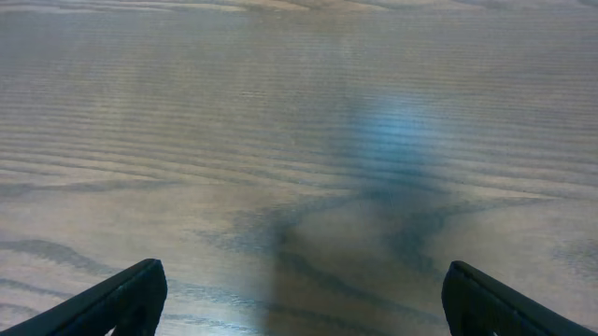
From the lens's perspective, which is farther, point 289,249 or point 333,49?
point 333,49

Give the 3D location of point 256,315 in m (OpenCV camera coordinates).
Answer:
(-0.027, 0.089, 0.183)

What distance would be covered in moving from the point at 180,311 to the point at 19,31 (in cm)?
33.3

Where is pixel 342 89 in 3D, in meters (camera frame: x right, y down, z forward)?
(0.033, -0.064, 0.246)

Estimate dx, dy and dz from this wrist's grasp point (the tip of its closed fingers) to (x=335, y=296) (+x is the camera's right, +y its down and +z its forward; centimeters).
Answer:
(2.2, 4.4, 8.8)

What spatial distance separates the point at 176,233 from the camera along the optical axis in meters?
0.21

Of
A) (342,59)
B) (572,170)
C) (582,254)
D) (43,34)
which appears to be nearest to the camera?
(582,254)

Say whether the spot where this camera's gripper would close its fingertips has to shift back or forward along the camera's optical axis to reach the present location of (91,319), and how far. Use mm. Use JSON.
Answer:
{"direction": "back", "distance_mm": 31}

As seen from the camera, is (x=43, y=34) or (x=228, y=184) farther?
(x=43, y=34)

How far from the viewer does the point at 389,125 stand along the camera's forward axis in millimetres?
229

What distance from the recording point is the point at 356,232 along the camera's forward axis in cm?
19.8

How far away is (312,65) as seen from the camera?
25.9 cm

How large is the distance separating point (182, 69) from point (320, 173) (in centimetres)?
15.8

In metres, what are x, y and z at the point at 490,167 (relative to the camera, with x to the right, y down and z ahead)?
(0.131, -0.001, 0.209)

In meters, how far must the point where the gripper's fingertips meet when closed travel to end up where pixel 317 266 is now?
0.10

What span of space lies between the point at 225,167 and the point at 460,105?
0.18 metres

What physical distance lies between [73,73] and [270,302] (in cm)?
27.2

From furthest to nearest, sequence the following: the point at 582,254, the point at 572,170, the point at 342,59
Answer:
the point at 342,59, the point at 572,170, the point at 582,254

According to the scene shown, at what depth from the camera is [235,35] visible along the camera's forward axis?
28.0cm

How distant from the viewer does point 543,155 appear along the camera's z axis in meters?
0.21

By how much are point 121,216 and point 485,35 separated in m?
0.33

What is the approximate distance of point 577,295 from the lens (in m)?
0.17

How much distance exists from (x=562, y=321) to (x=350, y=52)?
0.24m

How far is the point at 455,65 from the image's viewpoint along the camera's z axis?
247 mm

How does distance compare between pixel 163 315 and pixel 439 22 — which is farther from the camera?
pixel 439 22

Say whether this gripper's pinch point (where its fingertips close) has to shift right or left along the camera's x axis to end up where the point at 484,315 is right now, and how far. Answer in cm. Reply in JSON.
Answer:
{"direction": "right", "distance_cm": 4.6}

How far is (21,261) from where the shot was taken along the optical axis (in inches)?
8.14
